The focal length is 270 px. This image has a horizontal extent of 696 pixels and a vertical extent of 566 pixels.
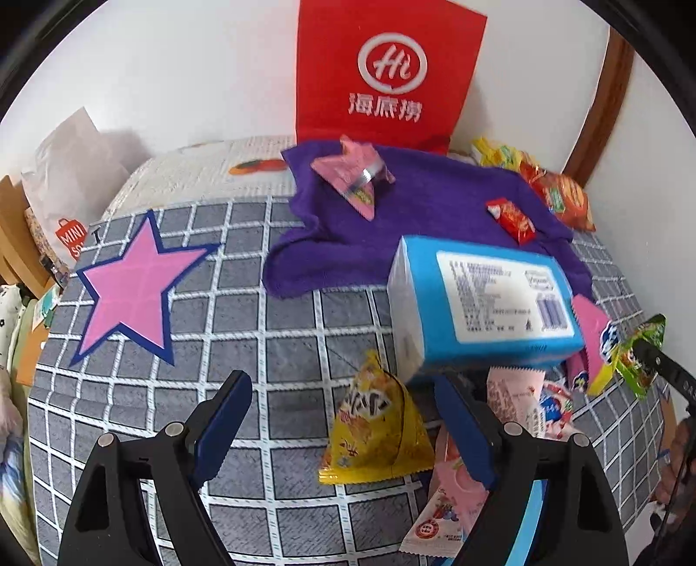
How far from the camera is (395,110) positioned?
0.276 metres

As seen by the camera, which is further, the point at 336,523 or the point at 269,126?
the point at 269,126

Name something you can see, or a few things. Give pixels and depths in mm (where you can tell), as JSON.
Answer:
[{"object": "blue box", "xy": [478, 304], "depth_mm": 147}, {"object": "pink packet", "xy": [352, 178], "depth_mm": 244}, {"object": "yellow triangular packet", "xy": [373, 435], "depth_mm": 123}, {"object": "pink star", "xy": [134, 287], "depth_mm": 194}, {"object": "red paper bag", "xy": [386, 73]}, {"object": "small red packet", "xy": [511, 217], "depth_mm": 277}]

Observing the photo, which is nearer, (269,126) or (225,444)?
(225,444)

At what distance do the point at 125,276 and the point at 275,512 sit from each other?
24.3 centimetres

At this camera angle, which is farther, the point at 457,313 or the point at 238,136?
the point at 238,136

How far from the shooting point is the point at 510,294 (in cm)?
15.4

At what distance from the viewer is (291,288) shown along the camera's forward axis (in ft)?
0.662

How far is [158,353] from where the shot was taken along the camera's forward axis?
6.49 inches

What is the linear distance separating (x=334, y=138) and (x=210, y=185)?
0.173m

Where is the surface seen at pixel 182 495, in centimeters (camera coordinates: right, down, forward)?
(-3.8, 4.6, 4.2)

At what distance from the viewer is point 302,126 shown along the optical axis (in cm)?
29.2

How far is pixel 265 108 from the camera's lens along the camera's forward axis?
342mm

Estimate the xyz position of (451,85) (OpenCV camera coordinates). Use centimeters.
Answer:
(13.9, -28.0, 23.9)

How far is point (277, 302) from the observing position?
7.92 inches

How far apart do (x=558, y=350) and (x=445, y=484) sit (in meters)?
0.121

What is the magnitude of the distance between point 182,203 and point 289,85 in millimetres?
261

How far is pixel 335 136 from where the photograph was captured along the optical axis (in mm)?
308
